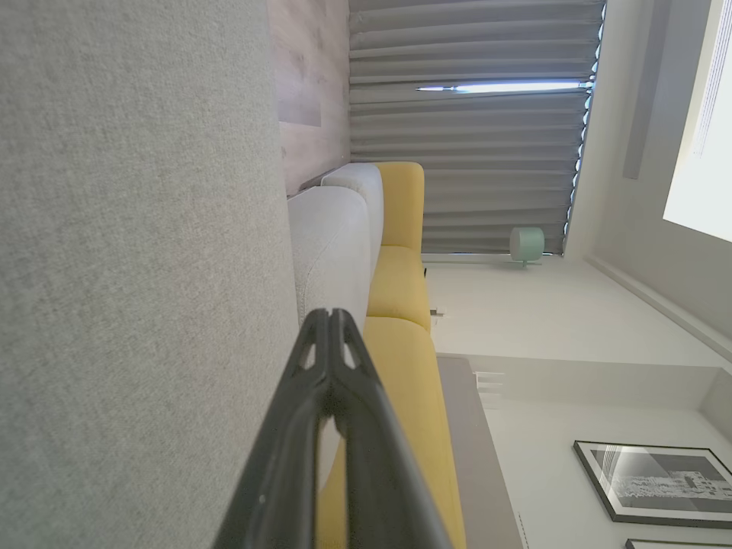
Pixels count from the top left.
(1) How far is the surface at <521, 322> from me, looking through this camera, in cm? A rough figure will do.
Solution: about 245 cm
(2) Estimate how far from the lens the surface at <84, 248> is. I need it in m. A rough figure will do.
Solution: about 0.12 m
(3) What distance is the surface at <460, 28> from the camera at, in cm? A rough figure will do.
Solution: about 323 cm
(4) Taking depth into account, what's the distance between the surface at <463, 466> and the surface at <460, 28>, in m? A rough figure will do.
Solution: about 3.34 m
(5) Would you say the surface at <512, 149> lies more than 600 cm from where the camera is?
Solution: no
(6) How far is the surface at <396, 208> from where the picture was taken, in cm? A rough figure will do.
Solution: about 288 cm
